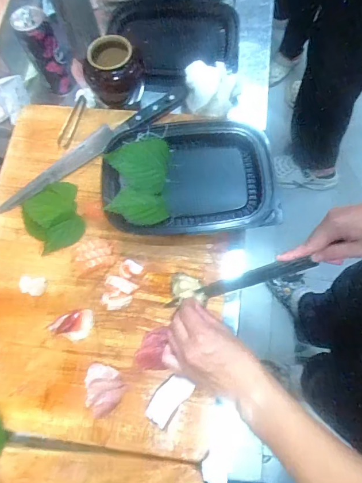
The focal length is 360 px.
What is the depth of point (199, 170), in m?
0.531
